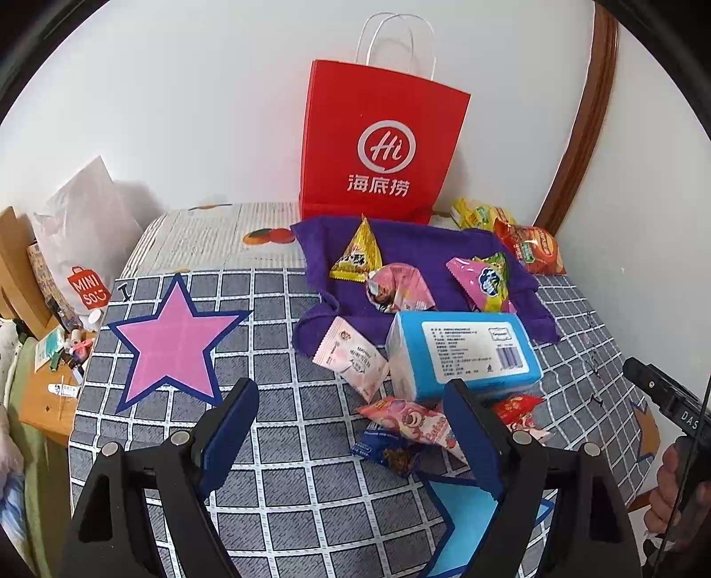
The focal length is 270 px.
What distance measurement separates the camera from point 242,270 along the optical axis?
33.5 centimetres

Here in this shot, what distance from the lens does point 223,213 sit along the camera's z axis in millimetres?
431

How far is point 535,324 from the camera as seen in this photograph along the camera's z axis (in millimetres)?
317

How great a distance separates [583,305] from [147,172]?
3.028 ft

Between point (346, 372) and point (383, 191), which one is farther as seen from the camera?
point (383, 191)

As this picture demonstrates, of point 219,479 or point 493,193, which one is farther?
point 493,193

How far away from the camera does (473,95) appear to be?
1.233 feet

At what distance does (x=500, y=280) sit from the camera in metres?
0.31

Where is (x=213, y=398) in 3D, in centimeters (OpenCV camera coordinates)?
(-12.9, 8.3, 22.3)

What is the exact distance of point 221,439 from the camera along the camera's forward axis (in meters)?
0.07

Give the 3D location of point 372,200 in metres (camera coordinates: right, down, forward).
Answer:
(0.034, -0.169, 0.400)

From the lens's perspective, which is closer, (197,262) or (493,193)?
(197,262)

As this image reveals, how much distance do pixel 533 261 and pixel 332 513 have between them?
0.52m

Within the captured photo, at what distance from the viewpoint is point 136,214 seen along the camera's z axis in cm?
40.2

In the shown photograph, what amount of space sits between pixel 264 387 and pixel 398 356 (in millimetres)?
130

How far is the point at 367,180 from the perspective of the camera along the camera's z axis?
0.37m

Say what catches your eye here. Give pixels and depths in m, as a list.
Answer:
- pink bear packet [409, 420]: 0.199 m
- pink-and-yellow packet [485, 282]: 0.309 m
- pale pink sachet [353, 358]: 0.242 m
- blue tissue pack [462, 354]: 0.231 m
- grey checked cover [285, 489]: 0.183 m
- purple cloth [413, 249]: 0.423 m

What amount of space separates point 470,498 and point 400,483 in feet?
0.23
